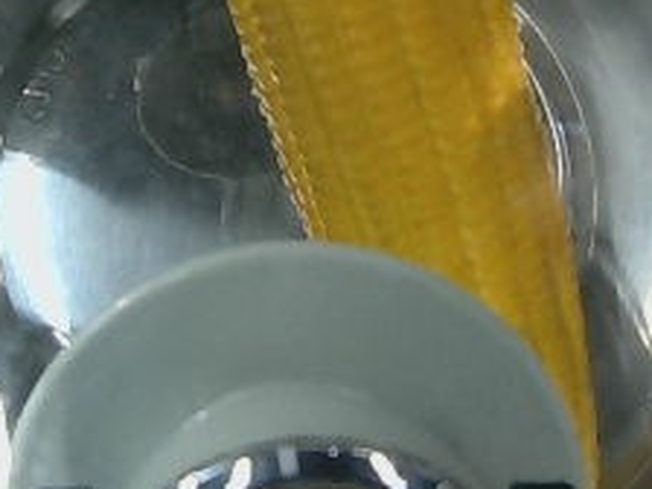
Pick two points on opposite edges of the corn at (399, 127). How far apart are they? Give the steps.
Actual size ≈ 4.7 cm
Edge pixels: (280, 164), (533, 87)
Size in pixels = sqrt((533 - 280)^2 + (164 - 87)^2) = 264 px
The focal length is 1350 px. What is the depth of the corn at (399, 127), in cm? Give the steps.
Depth = focal length * actual size / size in pixels = 1350 * 4.7 / 264 = 24.0 cm
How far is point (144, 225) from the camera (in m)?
0.29
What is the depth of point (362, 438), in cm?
14.4
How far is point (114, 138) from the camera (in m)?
0.29
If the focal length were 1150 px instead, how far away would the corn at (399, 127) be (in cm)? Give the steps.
Depth = focal length * actual size / size in pixels = 1150 * 4.7 / 264 = 20.5 cm
